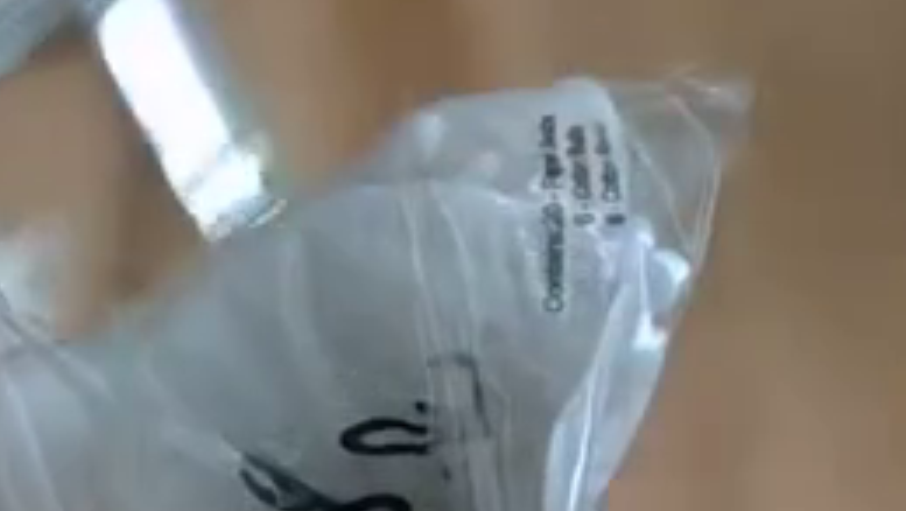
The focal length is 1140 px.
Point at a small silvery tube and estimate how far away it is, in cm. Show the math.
Position in the image: (162, 54)
Edges: (131, 112), (229, 65)
Size in the image = sqrt((229 - 131)^2 + (112 - 65)^2) = 109 px
Real size: about 2.6 cm
Distance from the camera = focal length * real size / size in the image = 1140 * 2.6 / 109 = 27.2 cm
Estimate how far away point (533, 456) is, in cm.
9.7
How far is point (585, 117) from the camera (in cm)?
11.3
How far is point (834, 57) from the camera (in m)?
0.289
